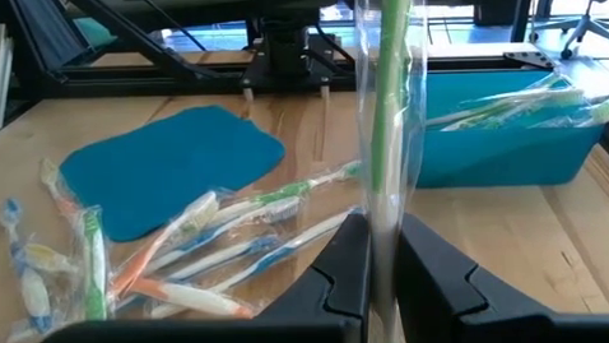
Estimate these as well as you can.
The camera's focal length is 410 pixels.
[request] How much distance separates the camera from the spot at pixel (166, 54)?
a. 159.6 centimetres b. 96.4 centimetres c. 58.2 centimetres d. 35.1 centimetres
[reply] c
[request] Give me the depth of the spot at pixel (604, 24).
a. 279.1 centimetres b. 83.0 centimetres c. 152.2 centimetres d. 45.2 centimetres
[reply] a
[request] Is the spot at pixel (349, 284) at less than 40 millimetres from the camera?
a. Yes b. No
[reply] b
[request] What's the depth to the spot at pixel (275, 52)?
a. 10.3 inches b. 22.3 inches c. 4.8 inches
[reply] b
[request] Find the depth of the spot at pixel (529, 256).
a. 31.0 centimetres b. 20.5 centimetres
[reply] a
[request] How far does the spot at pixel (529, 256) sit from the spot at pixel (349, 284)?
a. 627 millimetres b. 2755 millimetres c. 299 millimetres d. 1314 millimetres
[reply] c
